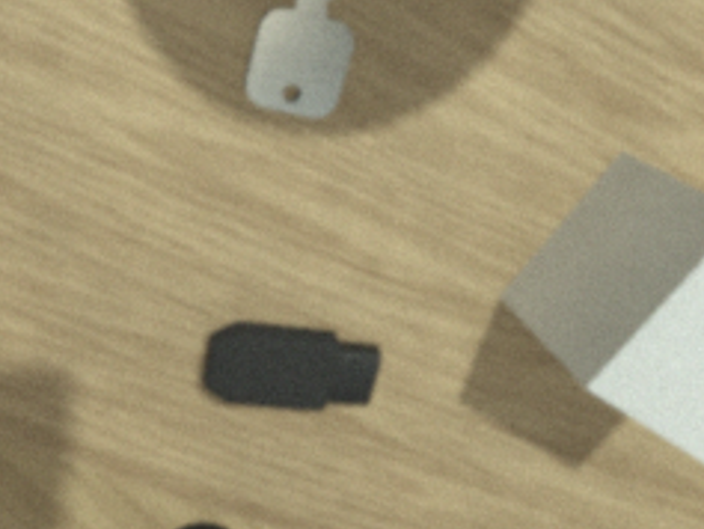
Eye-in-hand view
### Find the distance between the cube near (681, 310) and the camera.
[A] 7.3in
[B] 35.6in
[C] 21.0in
[D] 12.3in
A

### From where this photo was taken, how far away is the key near (307, 31)?
[A] 12.2in
[B] 34.6in
[C] 7.3in
[D] 20.6in
C

### Say how far the key near (307, 31) is from the plug near (289, 367).
[A] 3.0in
[B] 2.0in
[C] 4.6in
A

